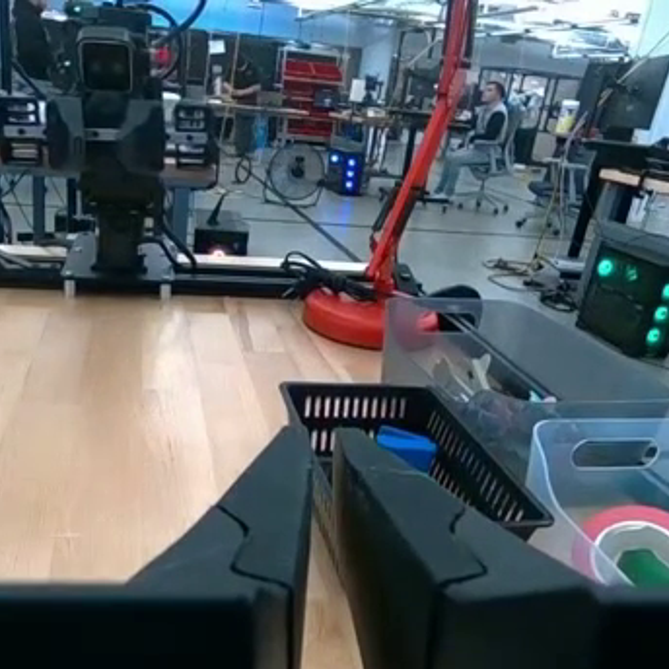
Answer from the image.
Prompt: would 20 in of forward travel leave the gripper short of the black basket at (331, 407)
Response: No

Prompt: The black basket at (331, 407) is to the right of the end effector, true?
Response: Yes

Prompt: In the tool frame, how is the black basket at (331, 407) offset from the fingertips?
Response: Right by 1.3 in, down by 5.3 in and forward by 11.7 in

